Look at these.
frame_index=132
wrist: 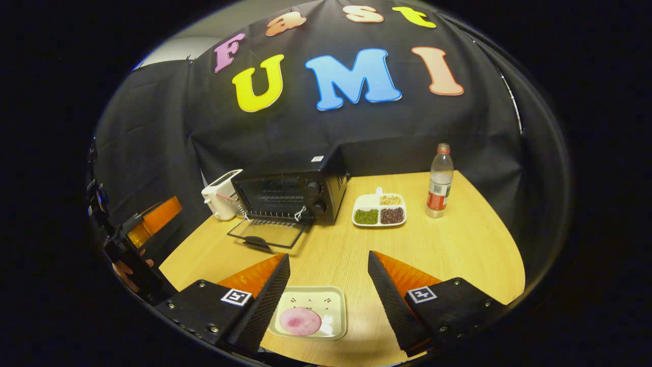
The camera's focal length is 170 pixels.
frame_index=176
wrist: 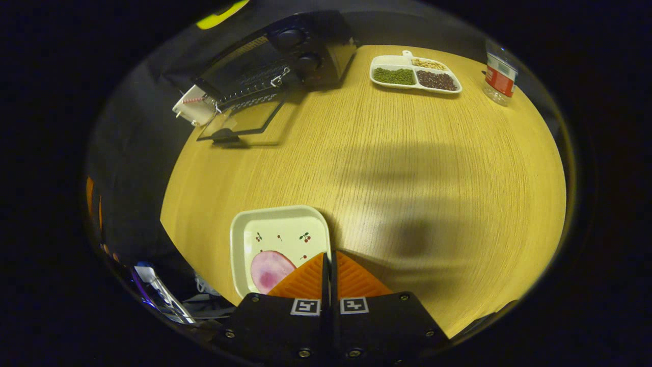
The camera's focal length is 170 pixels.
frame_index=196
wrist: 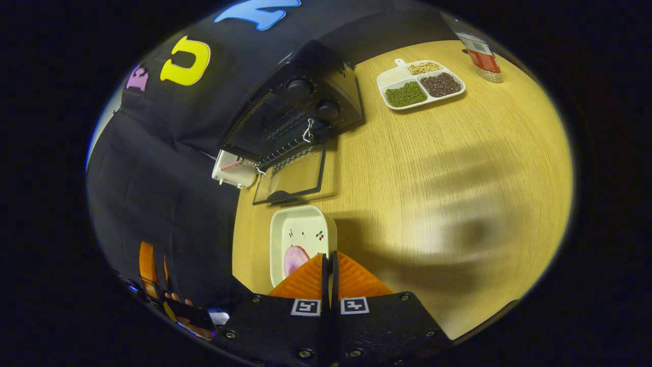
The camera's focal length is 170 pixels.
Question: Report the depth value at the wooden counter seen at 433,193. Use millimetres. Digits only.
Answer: 165

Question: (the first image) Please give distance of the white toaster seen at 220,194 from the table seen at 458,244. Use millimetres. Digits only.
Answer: 786

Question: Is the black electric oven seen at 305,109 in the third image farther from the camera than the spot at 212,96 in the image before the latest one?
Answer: no

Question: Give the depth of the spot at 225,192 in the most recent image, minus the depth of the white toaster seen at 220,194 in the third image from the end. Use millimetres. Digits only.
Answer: 546

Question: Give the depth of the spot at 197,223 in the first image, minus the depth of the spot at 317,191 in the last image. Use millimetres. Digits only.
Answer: 739

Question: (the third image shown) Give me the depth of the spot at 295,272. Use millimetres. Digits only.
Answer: 104

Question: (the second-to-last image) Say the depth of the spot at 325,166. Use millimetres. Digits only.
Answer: 191

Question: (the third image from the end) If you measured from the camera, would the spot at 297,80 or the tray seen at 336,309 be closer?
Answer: tray seen at 336,309

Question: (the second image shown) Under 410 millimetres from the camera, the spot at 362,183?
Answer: yes

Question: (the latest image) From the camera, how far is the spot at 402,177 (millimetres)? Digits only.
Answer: 200

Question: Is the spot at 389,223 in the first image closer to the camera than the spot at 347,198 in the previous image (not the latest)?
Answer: no

